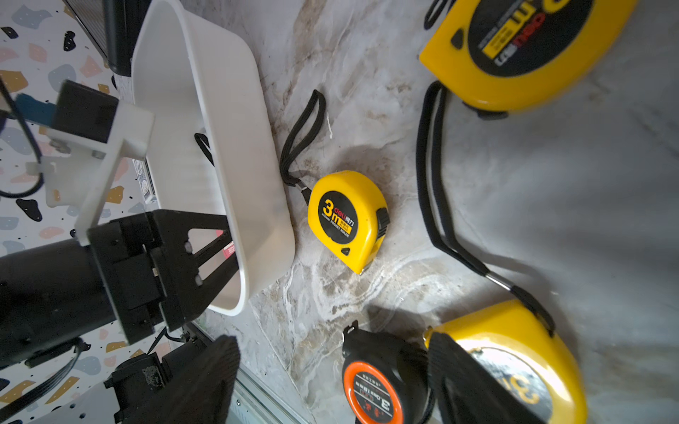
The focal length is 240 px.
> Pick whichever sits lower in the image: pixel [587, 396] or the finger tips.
pixel [587, 396]
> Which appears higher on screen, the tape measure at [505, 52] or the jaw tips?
the tape measure at [505, 52]
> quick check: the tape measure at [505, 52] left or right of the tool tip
right
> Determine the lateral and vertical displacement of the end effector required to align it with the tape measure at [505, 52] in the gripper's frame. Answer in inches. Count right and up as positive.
[2.5, 3.8]
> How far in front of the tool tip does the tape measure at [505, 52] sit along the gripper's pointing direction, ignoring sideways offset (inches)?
1.7
